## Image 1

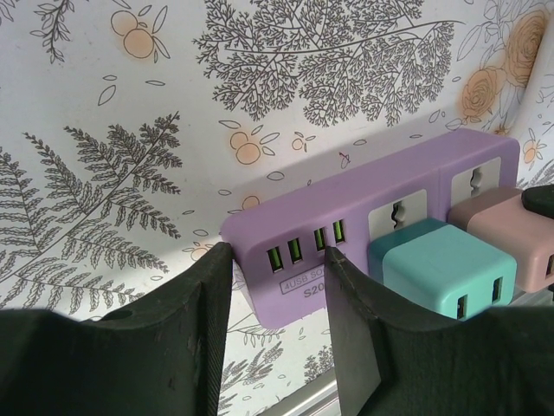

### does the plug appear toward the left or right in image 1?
right

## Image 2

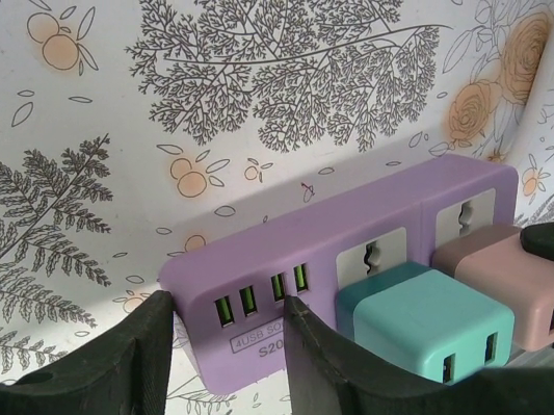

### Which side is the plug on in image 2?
right

